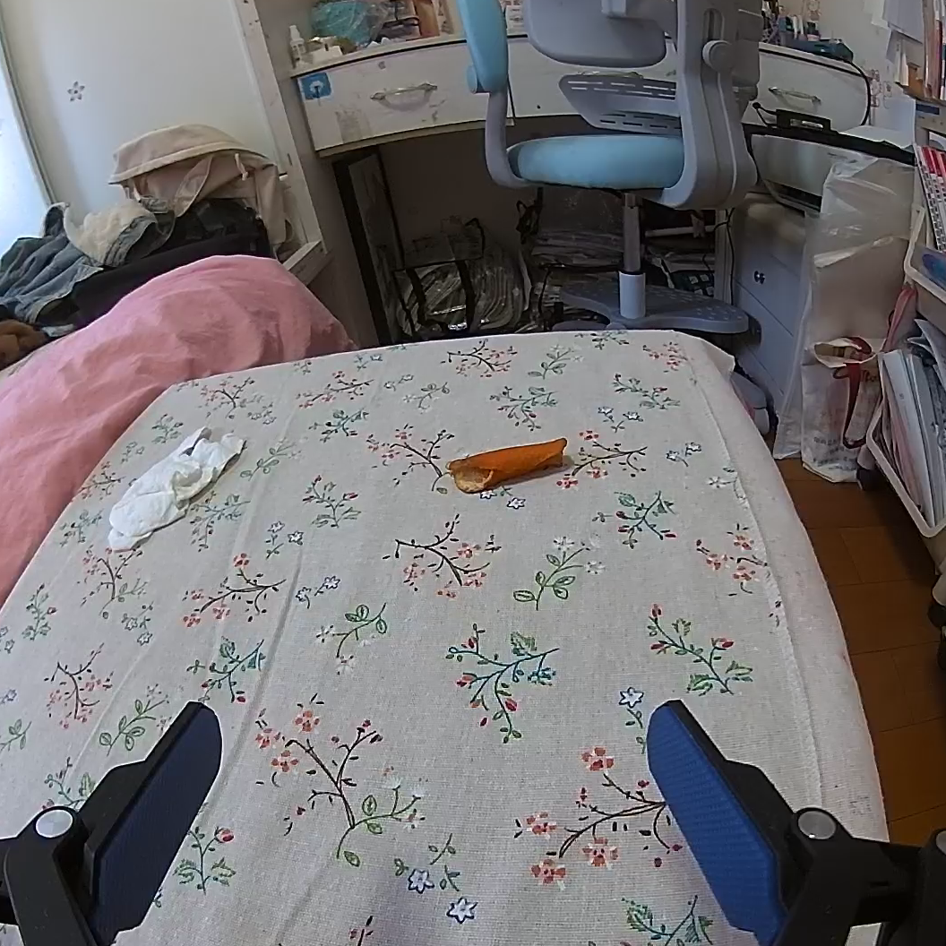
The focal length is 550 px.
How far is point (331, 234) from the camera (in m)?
1.028
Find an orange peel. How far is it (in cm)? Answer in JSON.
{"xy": [491, 468], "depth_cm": 29.7}
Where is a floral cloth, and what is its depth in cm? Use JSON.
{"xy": [436, 900], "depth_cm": 16.0}
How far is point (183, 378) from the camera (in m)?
0.526
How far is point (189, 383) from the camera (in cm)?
48.4
